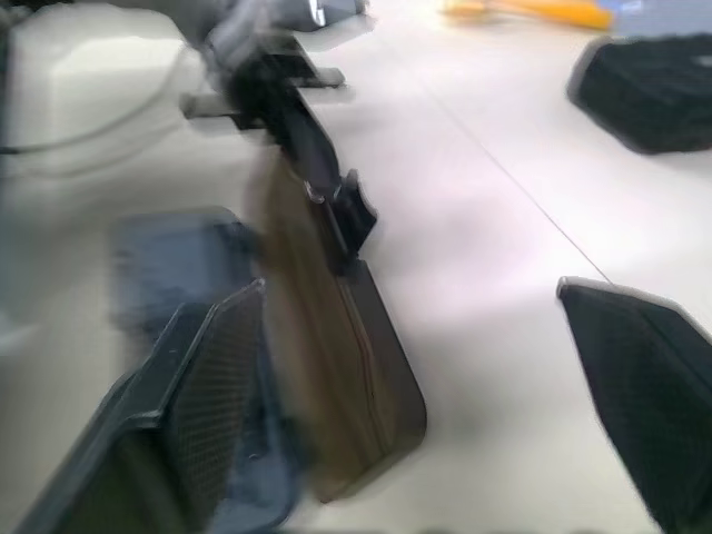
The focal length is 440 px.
How far into the scene is the point at (92, 124), counting from the camera? [metres] Digits only.
0.394
So is the point at (41, 66) further from the camera than 0.29 m, would you say?
Yes
I'd like the distance from the camera to the point at (282, 409). [metres] Digits only.
0.229
I want to know how far the point at (593, 369) is from the camera. [metres] Digits only.
0.089
Estimate how far from the lens the point at (575, 249) is. [metres] Digits only.
0.339
From the viewpoint of this shot, is the point at (419, 108) under 0.2 m away?
No
